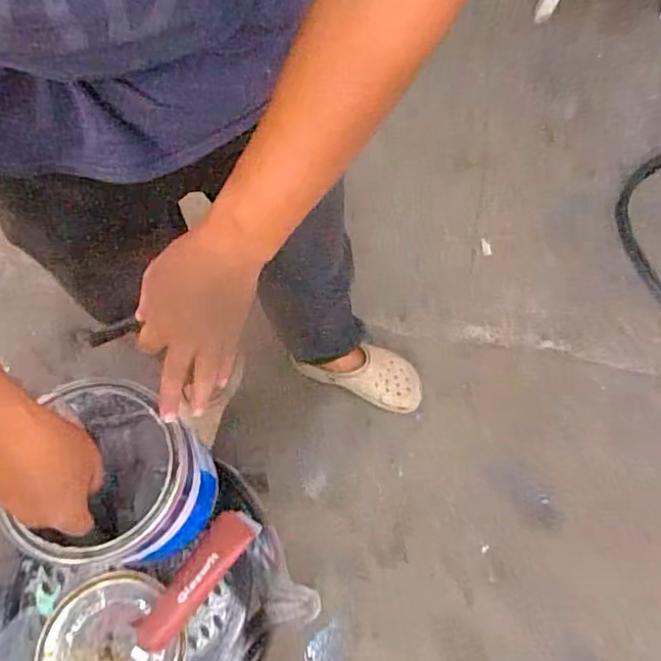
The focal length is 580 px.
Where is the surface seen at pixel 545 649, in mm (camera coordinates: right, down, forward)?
(408, 600, 1095)

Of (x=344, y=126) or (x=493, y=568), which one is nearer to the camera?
(x=344, y=126)

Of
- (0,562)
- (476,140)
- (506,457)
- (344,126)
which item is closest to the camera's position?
(344,126)

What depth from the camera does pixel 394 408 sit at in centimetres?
119.5

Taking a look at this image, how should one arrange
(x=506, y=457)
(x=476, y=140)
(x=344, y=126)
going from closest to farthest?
(x=344, y=126) < (x=506, y=457) < (x=476, y=140)

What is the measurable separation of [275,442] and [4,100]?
2.886ft

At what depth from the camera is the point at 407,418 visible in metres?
1.26

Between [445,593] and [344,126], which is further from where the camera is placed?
[445,593]

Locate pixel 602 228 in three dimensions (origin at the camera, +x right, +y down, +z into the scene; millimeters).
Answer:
(719, -271, 1495)

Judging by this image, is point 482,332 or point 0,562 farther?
point 482,332

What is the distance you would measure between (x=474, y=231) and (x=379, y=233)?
0.25m

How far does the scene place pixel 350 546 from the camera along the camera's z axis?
3.797 ft

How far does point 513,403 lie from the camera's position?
130.2 centimetres

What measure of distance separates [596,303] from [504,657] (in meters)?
0.81

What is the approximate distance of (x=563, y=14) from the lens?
1.72m

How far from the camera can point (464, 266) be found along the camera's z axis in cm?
144.3

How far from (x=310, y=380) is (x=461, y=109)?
86.9cm

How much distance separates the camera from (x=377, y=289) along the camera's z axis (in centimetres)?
137.4

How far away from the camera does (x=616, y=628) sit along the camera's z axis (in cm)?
114.8

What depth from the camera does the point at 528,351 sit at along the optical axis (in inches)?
52.79

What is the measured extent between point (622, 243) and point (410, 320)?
606 mm

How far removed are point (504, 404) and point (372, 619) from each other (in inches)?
20.80

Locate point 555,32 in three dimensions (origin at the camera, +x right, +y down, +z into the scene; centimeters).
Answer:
(68.4, -90.4, 171.1)
